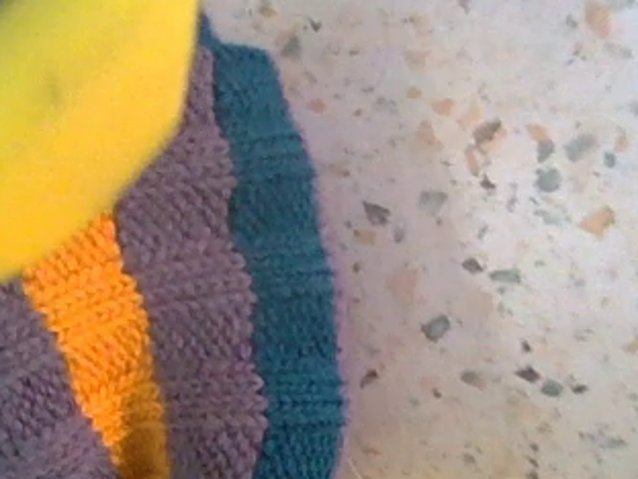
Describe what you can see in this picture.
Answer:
A knitted item with purple, orange and teal stripes lies on a pale speckled surface that looks like terrazzo. A smooth, blurry yellow object covers the upper left corner, close to the camera.
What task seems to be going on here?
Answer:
Possibly handling a knitted item, but it's unclear.
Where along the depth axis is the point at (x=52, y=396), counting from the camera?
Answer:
Approx. 8.0 cm.
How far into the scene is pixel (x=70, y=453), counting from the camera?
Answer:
Approx. 8.1 cm.
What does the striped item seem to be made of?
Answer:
It seems to be made of knitted yarn.
